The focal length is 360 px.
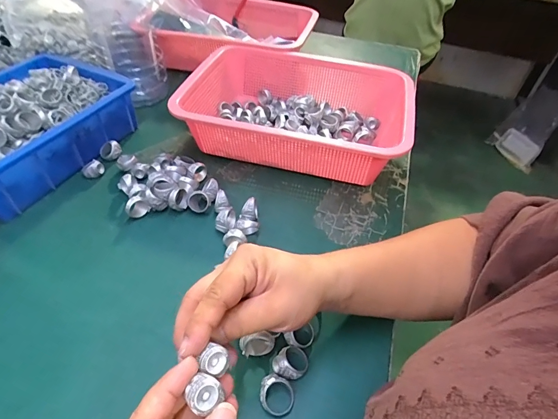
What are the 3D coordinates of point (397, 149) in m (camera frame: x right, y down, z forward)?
(0.134, -0.068, 0.404)

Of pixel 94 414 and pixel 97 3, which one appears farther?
pixel 97 3

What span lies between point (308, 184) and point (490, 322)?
0.288 meters

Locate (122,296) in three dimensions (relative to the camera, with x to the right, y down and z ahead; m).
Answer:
(-0.151, 0.084, 0.344)

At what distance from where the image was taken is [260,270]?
0.245 m

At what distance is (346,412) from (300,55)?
1.575 ft

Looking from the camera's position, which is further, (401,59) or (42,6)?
(401,59)

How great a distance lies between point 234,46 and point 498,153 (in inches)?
69.86

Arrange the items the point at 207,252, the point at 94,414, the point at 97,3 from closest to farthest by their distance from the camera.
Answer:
1. the point at 94,414
2. the point at 207,252
3. the point at 97,3

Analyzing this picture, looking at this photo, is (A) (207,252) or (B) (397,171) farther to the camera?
(B) (397,171)

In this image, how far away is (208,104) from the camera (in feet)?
1.686

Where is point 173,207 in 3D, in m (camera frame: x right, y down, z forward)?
(-0.124, -0.002, 0.418)

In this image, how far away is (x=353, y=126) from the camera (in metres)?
0.528

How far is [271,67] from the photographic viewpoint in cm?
56.7

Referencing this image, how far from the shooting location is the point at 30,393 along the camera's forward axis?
0.925 ft

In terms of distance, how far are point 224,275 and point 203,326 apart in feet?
0.114

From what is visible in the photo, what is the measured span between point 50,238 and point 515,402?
41.8 centimetres

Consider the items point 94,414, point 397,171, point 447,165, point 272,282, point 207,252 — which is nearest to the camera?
point 272,282

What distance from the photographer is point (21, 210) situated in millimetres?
404

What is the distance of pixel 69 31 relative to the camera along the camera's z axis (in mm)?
549

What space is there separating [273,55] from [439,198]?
1.237 metres

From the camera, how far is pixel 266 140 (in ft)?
1.388

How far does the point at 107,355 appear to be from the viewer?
0.308 m
